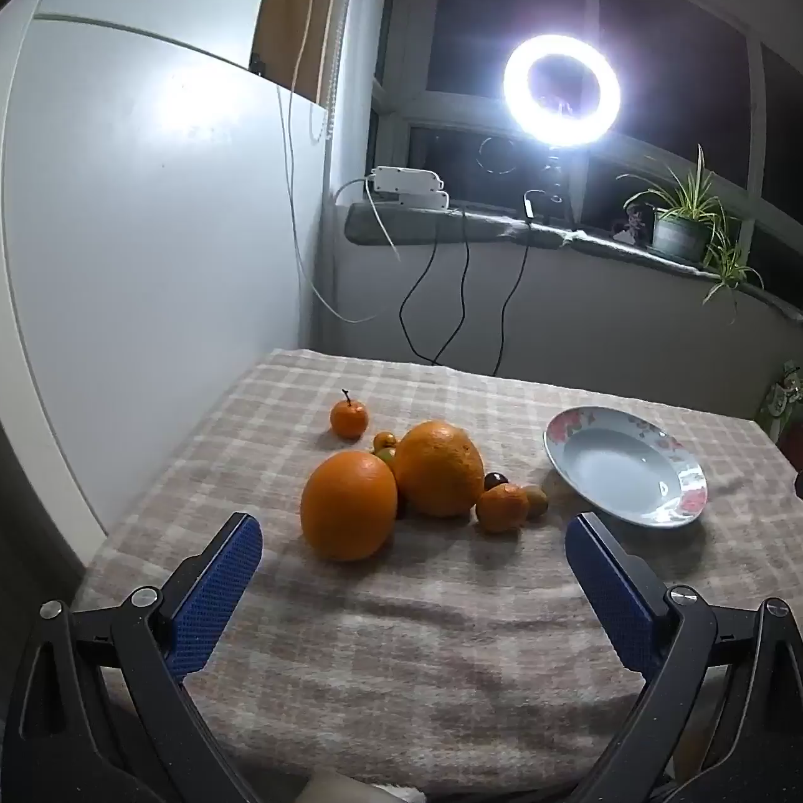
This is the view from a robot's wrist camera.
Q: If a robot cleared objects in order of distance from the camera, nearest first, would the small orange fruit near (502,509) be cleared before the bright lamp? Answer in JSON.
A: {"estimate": "yes"}
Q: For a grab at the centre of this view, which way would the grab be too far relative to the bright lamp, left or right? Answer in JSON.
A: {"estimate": "left"}
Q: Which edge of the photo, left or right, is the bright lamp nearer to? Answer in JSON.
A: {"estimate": "right"}
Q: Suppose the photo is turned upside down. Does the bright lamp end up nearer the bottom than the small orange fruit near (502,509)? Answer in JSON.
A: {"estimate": "yes"}
